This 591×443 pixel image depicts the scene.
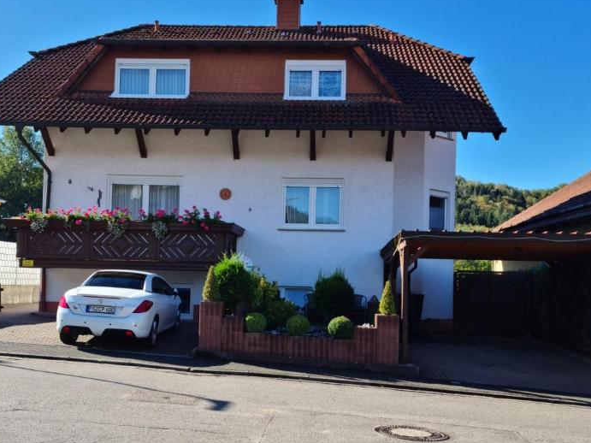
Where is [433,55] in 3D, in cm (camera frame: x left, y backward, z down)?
(-427, -2178, -516)

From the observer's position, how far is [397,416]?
28.1 ft

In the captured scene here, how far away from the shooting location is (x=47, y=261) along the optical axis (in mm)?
16520

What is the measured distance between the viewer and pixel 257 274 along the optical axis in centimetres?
1365

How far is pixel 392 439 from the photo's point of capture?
7142mm

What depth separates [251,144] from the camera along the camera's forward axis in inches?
727

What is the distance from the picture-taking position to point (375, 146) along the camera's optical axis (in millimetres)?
18236

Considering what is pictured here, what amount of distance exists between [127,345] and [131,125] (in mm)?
6520

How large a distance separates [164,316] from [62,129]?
7088mm

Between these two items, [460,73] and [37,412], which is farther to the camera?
[460,73]

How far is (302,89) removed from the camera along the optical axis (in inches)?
750

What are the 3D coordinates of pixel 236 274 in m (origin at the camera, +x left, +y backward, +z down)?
(1.10, -12.94, 0.98)

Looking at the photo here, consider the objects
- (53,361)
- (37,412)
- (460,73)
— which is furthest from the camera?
(460,73)

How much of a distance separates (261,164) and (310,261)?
286cm

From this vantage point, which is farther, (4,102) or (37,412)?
(4,102)

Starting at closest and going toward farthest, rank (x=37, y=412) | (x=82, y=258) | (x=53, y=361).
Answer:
(x=37, y=412) < (x=53, y=361) < (x=82, y=258)

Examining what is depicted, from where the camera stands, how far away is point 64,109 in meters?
18.2

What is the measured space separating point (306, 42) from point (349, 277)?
6325 mm

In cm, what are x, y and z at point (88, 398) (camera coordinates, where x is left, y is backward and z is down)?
(247, -821, 212)

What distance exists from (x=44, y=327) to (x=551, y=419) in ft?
36.4

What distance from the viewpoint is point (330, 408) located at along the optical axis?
28.7ft

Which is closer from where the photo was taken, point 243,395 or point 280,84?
point 243,395

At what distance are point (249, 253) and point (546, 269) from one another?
25.7 feet
